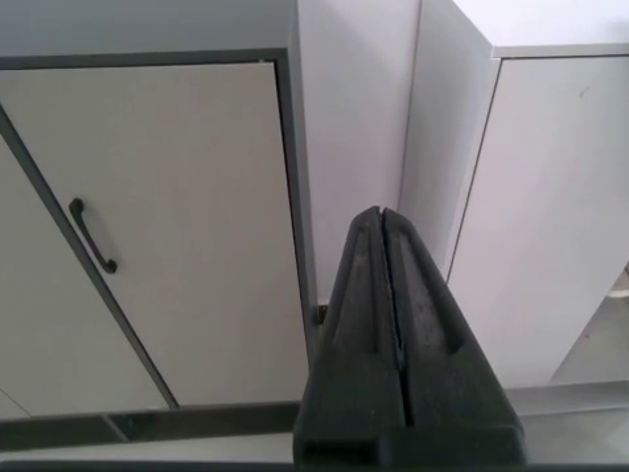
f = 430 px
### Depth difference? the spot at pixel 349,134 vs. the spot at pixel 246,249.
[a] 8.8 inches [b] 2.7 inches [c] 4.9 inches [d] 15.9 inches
a

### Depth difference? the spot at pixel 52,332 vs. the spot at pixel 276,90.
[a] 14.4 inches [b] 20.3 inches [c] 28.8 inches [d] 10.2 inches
d

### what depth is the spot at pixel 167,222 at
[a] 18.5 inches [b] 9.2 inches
a

